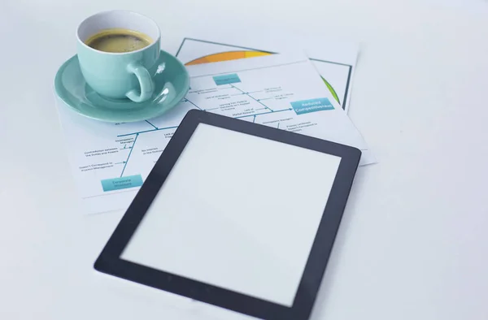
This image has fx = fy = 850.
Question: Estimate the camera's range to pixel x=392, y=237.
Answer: 803 millimeters

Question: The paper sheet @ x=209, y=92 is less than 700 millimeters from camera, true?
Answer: Nope

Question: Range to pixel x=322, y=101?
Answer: 938 millimeters

